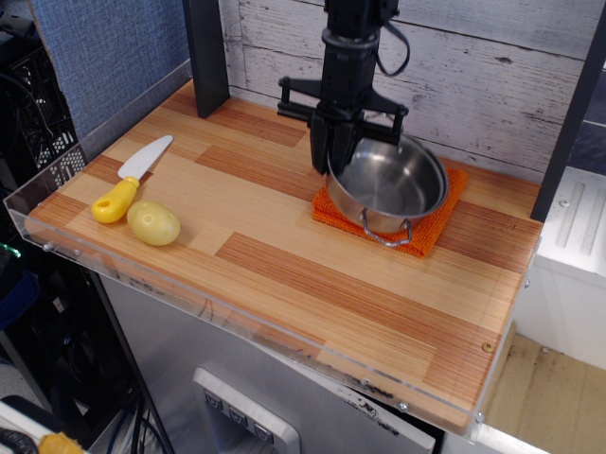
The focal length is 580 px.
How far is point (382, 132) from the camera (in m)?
0.433
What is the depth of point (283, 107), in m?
0.453
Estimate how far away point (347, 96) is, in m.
0.420
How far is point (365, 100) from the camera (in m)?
0.428
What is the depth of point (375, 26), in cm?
39.5
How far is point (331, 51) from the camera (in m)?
0.406
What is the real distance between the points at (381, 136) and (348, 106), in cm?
3.4
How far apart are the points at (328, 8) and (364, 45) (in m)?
0.040
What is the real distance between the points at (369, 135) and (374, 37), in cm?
7.2
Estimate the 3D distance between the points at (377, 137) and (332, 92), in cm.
4.8
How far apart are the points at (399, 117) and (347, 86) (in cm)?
4.5
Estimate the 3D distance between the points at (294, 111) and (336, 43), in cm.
7.5
